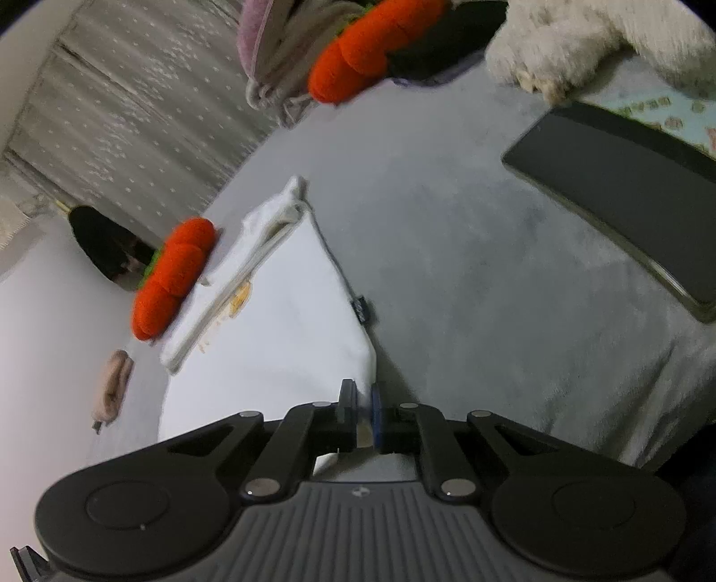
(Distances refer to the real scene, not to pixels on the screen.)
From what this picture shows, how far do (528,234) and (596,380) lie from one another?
88 mm

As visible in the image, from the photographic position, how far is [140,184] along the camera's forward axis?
2.185 meters

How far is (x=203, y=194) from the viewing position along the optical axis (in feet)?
7.858

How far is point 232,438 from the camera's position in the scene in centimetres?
7.5

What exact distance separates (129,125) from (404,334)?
9.501 feet

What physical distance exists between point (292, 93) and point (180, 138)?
5.693ft

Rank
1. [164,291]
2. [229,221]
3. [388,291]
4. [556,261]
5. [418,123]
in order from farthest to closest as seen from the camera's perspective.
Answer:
[229,221], [164,291], [418,123], [388,291], [556,261]

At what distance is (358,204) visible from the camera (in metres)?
0.317

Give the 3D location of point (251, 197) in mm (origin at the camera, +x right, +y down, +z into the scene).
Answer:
(-269, -280, 764)

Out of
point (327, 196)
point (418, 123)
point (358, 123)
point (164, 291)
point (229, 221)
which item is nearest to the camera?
point (418, 123)

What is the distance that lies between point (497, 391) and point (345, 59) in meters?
0.643

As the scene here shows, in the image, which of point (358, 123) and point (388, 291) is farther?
point (358, 123)

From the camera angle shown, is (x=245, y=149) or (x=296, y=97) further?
(x=245, y=149)

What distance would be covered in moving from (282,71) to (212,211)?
24.31 inches

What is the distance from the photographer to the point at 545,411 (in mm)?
112

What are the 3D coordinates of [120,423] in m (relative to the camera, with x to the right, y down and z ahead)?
(-0.670, 0.316, 0.717)

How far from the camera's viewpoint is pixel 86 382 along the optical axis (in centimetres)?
165.3

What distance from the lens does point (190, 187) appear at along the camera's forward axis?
7.669 ft

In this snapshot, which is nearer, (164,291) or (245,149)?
(164,291)

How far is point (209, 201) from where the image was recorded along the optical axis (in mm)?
2442

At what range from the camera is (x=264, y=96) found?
3.021 feet

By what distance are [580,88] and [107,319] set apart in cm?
293.0

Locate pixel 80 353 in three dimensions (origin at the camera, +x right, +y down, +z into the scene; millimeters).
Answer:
(-1966, 303, 1721)
